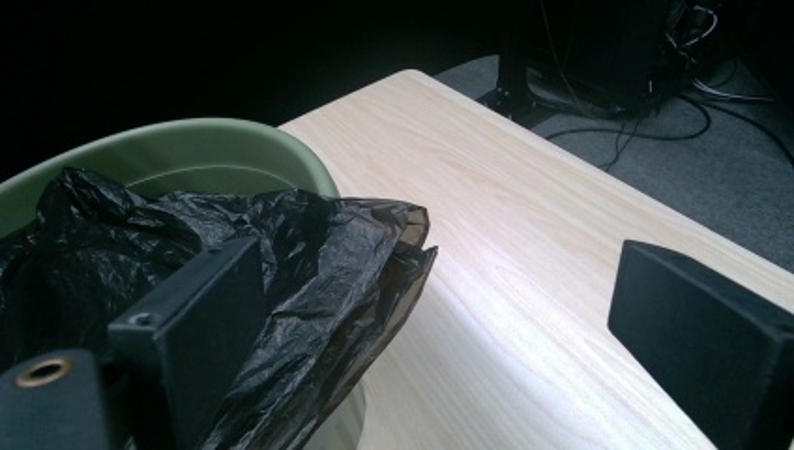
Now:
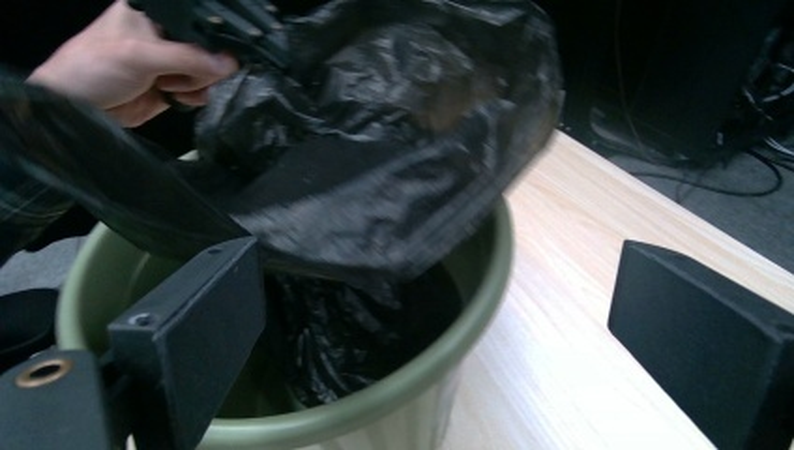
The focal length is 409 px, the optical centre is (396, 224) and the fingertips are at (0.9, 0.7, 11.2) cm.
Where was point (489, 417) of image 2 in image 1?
[402, 419]
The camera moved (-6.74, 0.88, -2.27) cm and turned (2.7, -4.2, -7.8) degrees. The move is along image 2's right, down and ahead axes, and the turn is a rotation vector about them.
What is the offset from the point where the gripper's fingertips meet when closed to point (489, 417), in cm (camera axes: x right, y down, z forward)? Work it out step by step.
Same point in image 1: (402, 419)
Lens distortion: small
Without the rotation = (402, 419) rotated by (-2.7, 4.2, 7.8) degrees = (404, 445)
Parallax in x = 404 - 489 = -85 px
Pixels from centre = 404 - 396 = 8 px
Depth = (focal length * move right - pixels from centre * move ahead) / parallax = (409 * (-6.74) - 8 * (-2.27)) / (-85) = (-2756.66 - (-18.16)) / (-85) = -2738.5 / (-85) = 32.2 cm
Right of the camera = (x - centre x) * depth / focal length = (489 - 396) * 32.2 / 409 = 7.3 cm
Down from the camera = (y - centre y) * depth / focal length = (417 - 224) * 32.2 / 409 = 15.2 cm
From the fingertips = (right, down, depth) - fingertips = (7.3, 15.2, 32.2) - (0.9, 0.7, 11.2) = (6.4, 14.5, 21.0) cm
Between the fingers? no
